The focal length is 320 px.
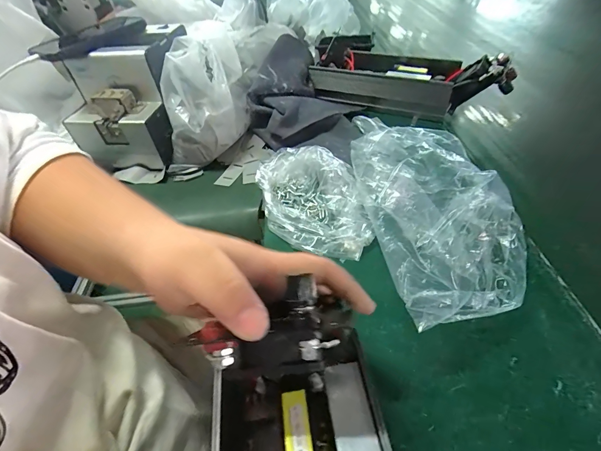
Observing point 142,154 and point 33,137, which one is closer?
point 33,137

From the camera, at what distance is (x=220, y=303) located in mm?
154

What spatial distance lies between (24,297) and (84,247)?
0.147 feet

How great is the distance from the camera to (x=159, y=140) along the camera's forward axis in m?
0.462

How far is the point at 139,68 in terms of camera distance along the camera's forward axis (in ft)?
1.413

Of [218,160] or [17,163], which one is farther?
[218,160]

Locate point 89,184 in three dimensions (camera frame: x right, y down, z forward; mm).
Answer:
(-170, -33, 260)

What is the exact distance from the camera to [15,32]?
420mm

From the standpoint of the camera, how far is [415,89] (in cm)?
52.2

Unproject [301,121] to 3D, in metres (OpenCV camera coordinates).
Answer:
(0.002, -0.163, 0.504)

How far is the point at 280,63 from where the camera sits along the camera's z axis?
548 mm

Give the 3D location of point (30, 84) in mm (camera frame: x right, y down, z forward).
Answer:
(-384, -201, 457)

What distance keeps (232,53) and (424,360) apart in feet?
1.618

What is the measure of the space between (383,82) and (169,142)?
356mm

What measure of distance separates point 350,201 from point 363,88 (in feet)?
0.922

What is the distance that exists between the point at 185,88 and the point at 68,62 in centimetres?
17.0

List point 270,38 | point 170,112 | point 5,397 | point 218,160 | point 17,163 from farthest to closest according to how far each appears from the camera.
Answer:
point 270,38, point 218,160, point 170,112, point 17,163, point 5,397

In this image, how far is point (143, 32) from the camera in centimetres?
48.1

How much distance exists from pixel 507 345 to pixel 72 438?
321 millimetres

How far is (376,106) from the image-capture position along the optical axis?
0.559m

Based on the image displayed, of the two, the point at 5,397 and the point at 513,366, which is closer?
the point at 5,397

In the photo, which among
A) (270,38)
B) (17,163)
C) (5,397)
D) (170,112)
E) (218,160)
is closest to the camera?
(5,397)

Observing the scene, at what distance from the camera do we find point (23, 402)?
0.579 ft
